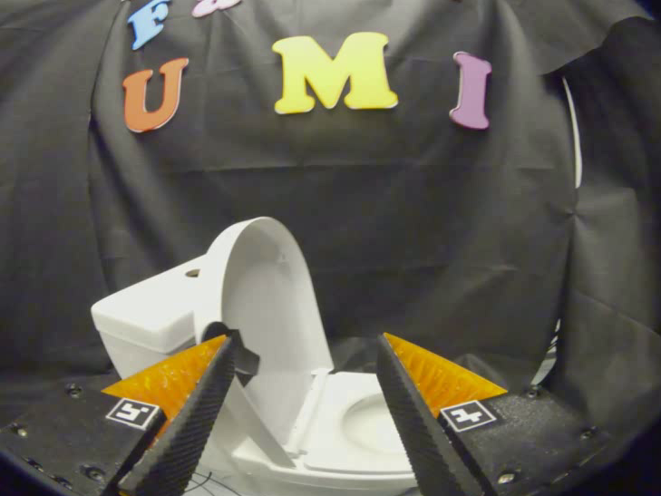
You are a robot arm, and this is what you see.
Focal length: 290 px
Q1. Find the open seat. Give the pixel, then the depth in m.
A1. <358, 427>, 0.488 meters

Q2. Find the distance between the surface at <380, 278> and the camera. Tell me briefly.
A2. The surface at <380, 278> has a depth from the camera of 1.077 meters.

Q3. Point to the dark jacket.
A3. I can't see the dark jacket here.

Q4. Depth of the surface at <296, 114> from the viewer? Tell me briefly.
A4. The camera is separated from the surface at <296, 114> by 0.882 meters.

